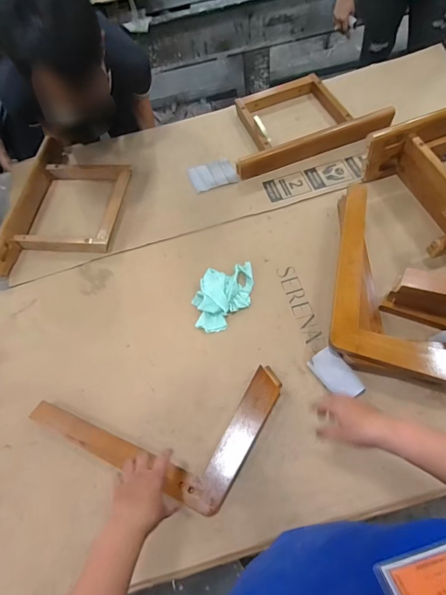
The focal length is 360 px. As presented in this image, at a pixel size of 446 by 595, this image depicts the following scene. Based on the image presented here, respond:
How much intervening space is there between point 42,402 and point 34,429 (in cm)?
5.6

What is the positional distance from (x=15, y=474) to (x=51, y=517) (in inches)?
5.02

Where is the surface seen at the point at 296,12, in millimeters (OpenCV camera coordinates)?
(318, -1233, 1548)

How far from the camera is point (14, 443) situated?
79.2 cm

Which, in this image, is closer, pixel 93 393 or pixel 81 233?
pixel 93 393

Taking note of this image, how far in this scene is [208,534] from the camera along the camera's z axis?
67.7 centimetres

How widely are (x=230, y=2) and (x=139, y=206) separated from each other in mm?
1056

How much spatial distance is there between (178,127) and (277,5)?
0.822 meters

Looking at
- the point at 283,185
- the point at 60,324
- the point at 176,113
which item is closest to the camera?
the point at 60,324

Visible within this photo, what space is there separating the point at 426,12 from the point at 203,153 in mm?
1111

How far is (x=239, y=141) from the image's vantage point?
1.151m

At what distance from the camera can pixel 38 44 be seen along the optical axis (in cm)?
59.6

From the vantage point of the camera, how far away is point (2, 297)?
967 mm

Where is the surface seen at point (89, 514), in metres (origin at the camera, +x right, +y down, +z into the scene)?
(-0.267, 0.433, 0.714)

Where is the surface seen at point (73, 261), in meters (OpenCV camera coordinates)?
(-0.408, -0.098, 0.977)

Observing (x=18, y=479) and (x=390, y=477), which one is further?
(x=18, y=479)

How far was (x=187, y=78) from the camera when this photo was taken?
2.140 m

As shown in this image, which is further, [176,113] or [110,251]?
[176,113]

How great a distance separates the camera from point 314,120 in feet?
3.761

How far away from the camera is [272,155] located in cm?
100.6

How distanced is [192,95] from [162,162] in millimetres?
1174

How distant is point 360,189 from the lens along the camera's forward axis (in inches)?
34.26

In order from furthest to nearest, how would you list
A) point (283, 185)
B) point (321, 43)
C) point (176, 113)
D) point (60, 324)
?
point (321, 43) > point (176, 113) > point (283, 185) > point (60, 324)
